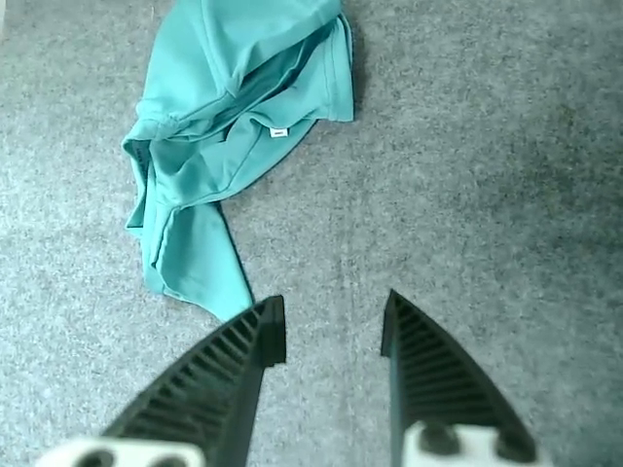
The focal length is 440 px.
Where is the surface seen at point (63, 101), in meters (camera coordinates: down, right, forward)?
(-0.097, -0.181, 0.335)

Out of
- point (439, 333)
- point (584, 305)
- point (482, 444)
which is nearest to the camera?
point (482, 444)

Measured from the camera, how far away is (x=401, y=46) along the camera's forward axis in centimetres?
27.3

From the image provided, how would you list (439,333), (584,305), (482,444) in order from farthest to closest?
1. (584,305)
2. (439,333)
3. (482,444)

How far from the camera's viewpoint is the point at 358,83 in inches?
10.99

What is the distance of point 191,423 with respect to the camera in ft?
0.277

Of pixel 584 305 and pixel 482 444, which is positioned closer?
pixel 482 444

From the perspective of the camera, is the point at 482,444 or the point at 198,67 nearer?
the point at 482,444

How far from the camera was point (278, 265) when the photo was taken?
0.284 metres

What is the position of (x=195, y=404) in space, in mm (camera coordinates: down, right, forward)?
(35, -22, 90)

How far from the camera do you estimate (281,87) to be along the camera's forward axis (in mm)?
279

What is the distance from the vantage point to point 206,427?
0.083 metres

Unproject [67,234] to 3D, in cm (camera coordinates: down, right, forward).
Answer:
(0.3, -17.4, 32.8)

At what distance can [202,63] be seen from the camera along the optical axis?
278 millimetres

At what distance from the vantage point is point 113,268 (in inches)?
12.52

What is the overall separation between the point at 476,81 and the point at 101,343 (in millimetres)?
303

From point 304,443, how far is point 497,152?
20.5 cm

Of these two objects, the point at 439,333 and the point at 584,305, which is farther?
the point at 584,305

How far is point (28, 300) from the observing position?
33.3 centimetres

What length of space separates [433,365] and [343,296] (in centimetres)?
17.3

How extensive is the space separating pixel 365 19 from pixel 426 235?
142 mm

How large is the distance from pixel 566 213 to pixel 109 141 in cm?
30.3

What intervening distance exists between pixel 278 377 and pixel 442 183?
0.156 meters
